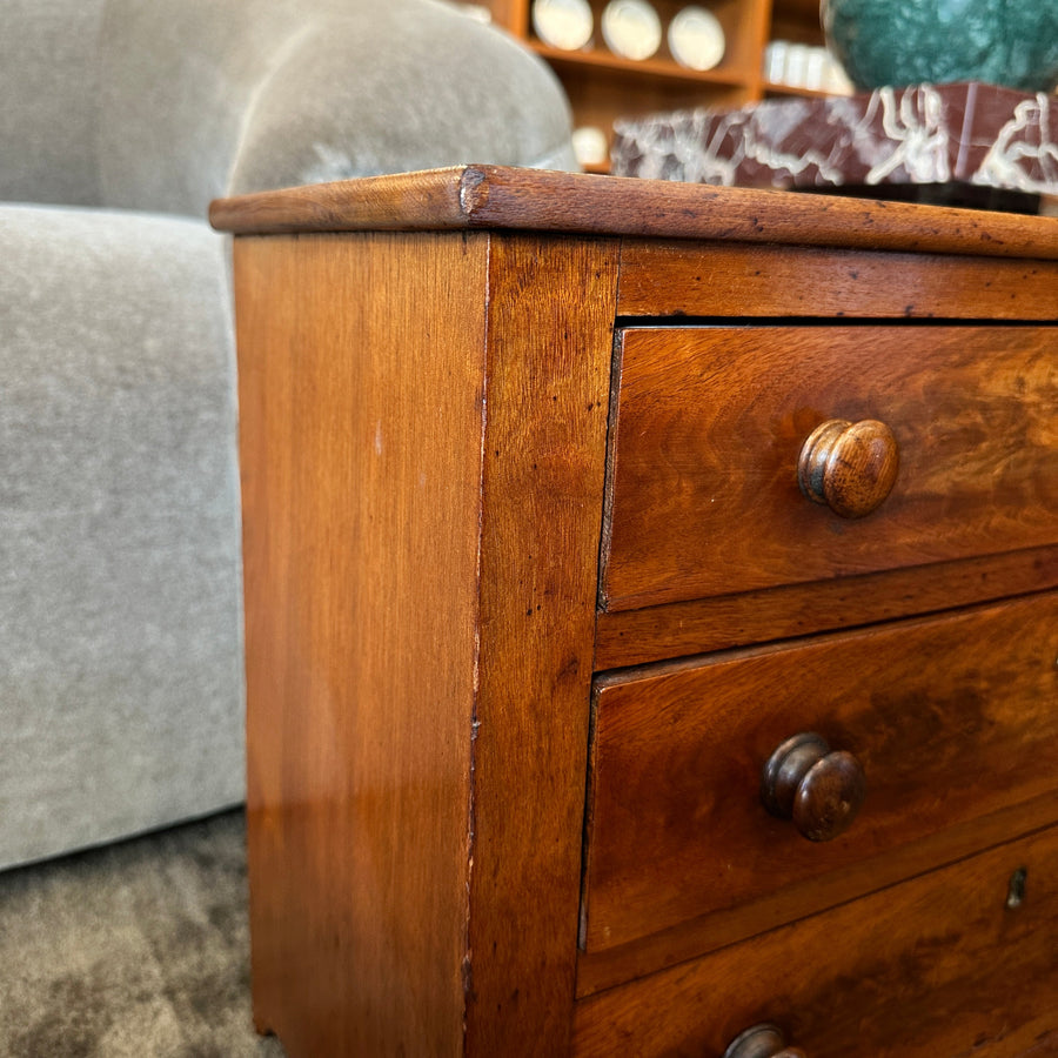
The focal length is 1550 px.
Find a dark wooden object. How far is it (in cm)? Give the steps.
Location: (814, 787)
Edge pixels: (775, 751), (851, 821)
Apparent span = √((851 - 775)² + (821 - 751)²) = 103 px
Real span ≈ 4.0 cm
Depth = focal length · real span / apparent span = 1550 · 4.0 / 103 = 60.2 cm
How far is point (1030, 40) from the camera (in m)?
0.717
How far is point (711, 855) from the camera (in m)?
0.601
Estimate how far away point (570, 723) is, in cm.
55.9
